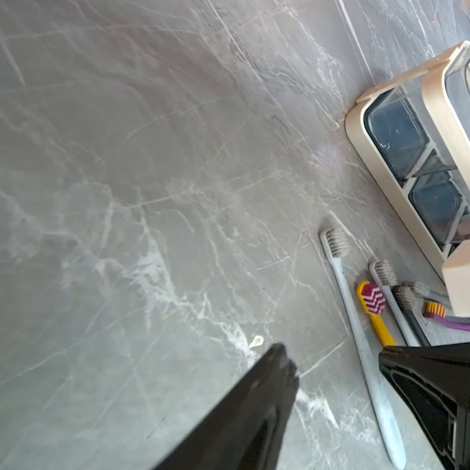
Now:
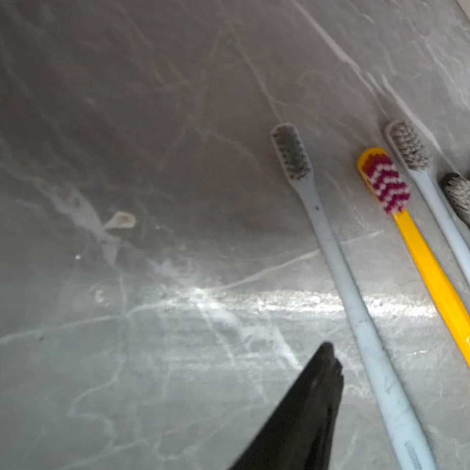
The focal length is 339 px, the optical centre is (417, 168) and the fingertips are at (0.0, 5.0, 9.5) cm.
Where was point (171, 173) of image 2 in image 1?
[280, 308]
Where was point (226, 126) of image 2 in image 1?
[304, 277]
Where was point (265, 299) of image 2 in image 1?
[321, 383]
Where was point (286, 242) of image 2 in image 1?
[329, 339]
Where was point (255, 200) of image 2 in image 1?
[315, 317]
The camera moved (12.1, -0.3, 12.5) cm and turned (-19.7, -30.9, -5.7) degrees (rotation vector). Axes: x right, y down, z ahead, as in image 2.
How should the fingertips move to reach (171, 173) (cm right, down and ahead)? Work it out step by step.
In image 1: (280, 308)
Lens distortion: small
Corrected for the turn = (280, 308) rotated by (19.7, 30.9, 5.7) degrees = (468, 174)
Shift in x = 468 - 171 = 297 px
Pixels from centre = 468 - 417 = 51 px
Depth = (focal length * move right - pixels from centre * move ahead) / shift = (339 * 12.1 - 51 * 12.5) / 297 = (4101.9 - 637.5) / 297 = 3464.4 / 297 = 11.7 cm
Right of the camera = (x - centre x) * depth / focal length = (171 - 417) * 11.7 / 339 = -8.5 cm
Down from the camera = (y - centre y) * depth / focal length = (173 - 168) * 11.7 / 339 = 0.2 cm
Offset = (right, down, depth) - fingertips = (-8.5, 0.2, 11.7) - (0.0, 5.0, 9.5) = (-8.5, -4.8, 2.2) cm
Between the fingers? no
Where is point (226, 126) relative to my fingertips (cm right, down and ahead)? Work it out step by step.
In image 1: (304, 277)
Lens distortion: small
Corrected for the turn = (304, 277) rotated by (19.7, 30.9, 5.7) degrees = (490, 151)
Shift in x = 490 - 226 = 264 px
Pixels from centre = 490 - 417 = 73 px
Depth = (focal length * move right - pixels from centre * move ahead) / shift = (339 * 12.1 - 73 * 12.5) / 264 = (4101.9 - 912.5) / 264 = 3189.4 / 264 = 12.1 cm
Right of the camera = (x - centre x) * depth / focal length = (226 - 417) * 12.1 / 339 = -6.8 cm
Down from the camera = (y - centre y) * depth / focal length = (126 - 168) * 12.1 / 339 = -1.5 cm
Offset = (right, down, depth) - fingertips = (-6.8, -1.5, 12.1) - (0.0, 5.0, 9.5) = (-6.8, -6.5, 2.6) cm
Between the fingers? no
